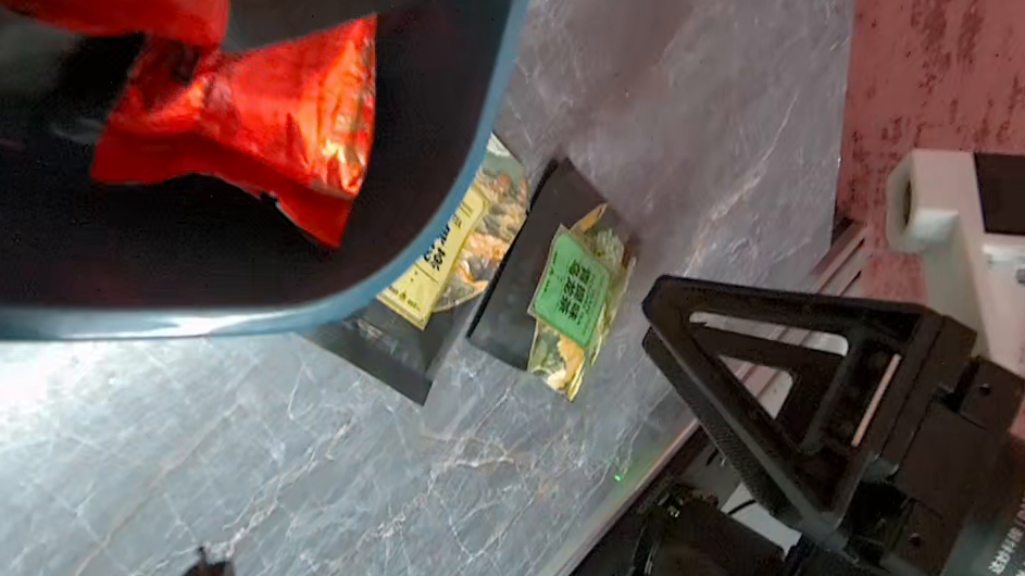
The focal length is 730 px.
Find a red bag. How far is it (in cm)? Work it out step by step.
Pixel: (263, 117)
Endpoints: (132, 69), (372, 138)
Size in the image = √((372 − 132)² + (138 − 69)²) = 250 px
Real size ≈ 5.0 cm
Distance = focal length × real size / size in the image = 730 × 5.0 / 250 = 14.6 cm
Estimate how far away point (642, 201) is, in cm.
35.4
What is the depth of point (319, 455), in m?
0.245
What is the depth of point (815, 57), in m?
0.460
